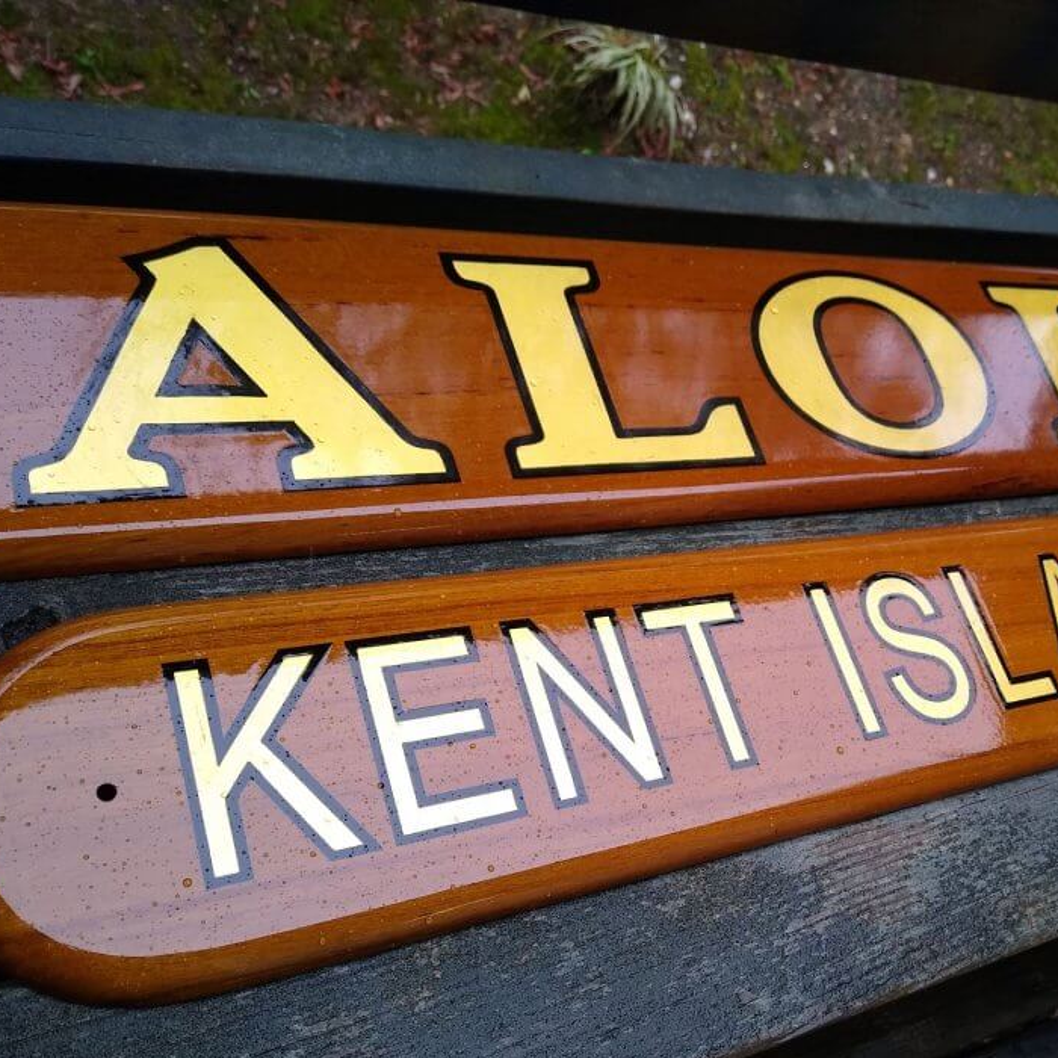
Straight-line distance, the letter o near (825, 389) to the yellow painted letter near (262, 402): 21 cm.
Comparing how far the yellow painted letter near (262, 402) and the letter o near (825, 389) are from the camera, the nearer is the yellow painted letter.
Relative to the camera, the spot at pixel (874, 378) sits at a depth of 51 cm.
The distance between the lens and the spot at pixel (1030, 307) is 57 cm.
